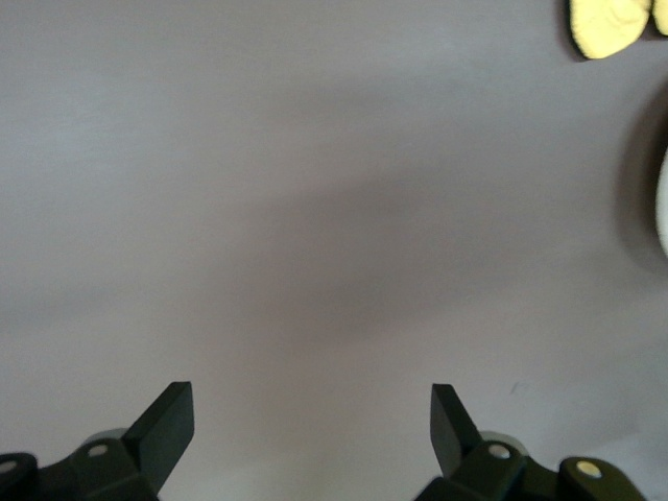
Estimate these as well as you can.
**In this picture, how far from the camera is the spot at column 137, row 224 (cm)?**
37.2

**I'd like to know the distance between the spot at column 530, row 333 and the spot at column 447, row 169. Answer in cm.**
26.6

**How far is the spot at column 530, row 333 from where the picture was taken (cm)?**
54.1

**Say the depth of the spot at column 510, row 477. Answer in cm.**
9.5

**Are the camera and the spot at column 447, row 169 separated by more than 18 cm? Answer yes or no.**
Yes.

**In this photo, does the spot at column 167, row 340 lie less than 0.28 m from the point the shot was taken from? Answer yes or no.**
No.

